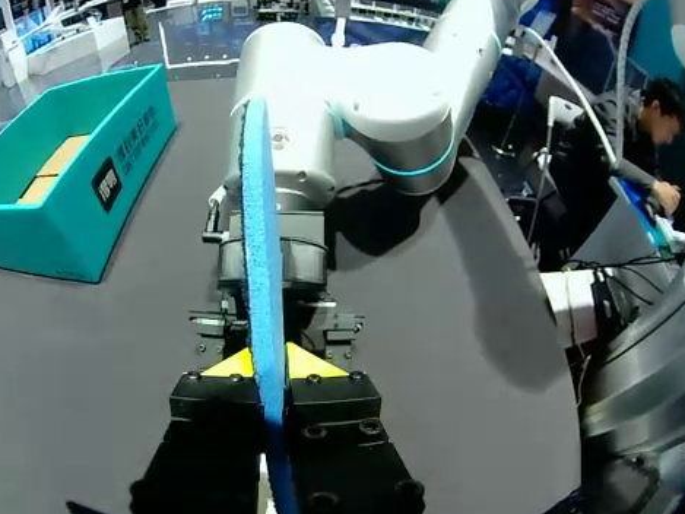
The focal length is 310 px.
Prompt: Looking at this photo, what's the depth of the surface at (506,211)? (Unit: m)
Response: About 0.476 m from the camera.

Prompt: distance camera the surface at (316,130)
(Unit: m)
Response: About 0.228 m.

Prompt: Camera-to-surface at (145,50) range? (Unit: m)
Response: Close to 2.937 m.

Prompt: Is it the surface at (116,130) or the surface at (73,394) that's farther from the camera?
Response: The farther one is the surface at (116,130).

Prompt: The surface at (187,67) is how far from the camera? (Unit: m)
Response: Its depth is about 2.701 m.

